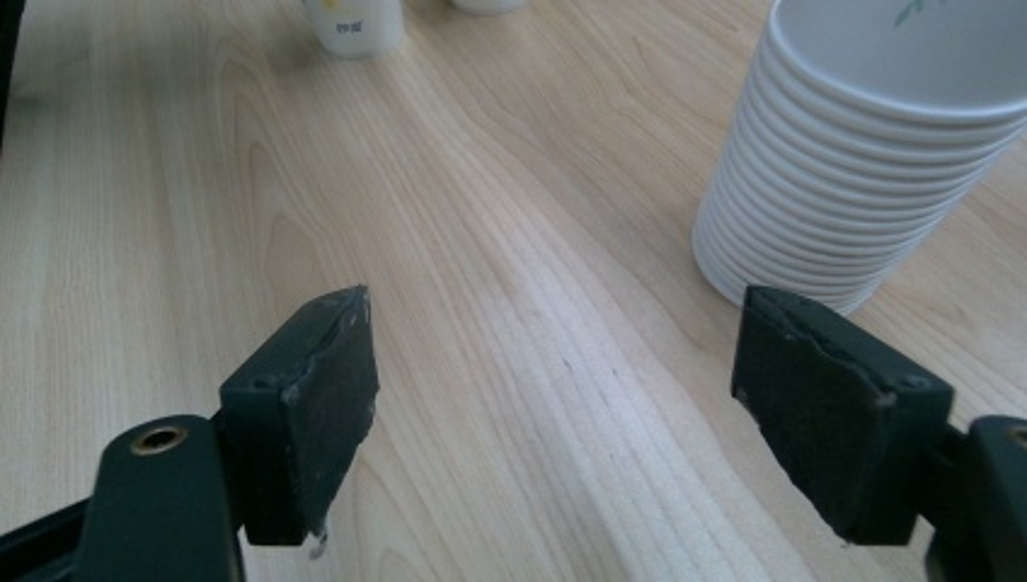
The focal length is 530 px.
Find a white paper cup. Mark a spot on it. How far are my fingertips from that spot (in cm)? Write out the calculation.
Where the fingertips would meet: at (554, 321), depth ~ 11.2 cm
White paper cup: at (357, 25), depth ~ 30.8 cm
Ahead = object depth - fingertip depth = 30.8 - 11.2 = 19.6 cm
Right of the fingertips ~ -10.0 cm
Down from the fingertips ~ -16.2 cm
Distance = sqrt(ahead**2 + right**2 + down**2) = sqrt(19.6**2 + (-10.0)**2 + (-16.2)**2) = 27.3 cm
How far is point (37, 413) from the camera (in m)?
0.194
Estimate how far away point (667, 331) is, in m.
0.201
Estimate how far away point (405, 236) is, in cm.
23.4
